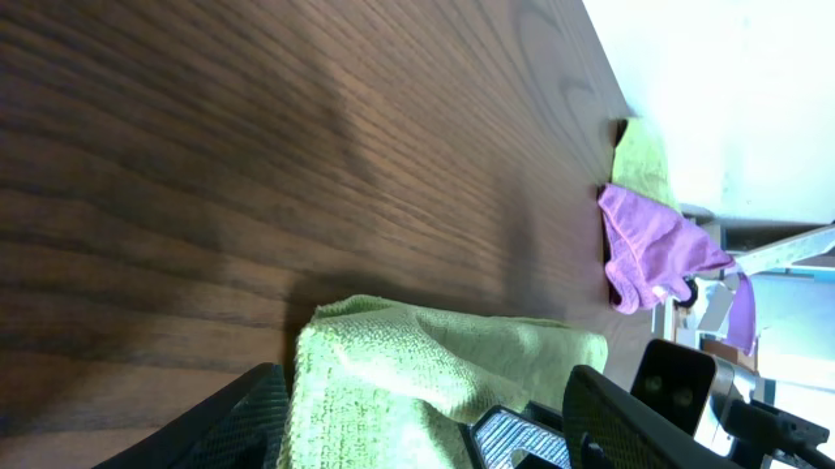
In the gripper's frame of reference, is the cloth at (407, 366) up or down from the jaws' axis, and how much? 0.03 meters down.
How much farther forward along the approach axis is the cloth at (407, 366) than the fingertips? 0.04 meters.
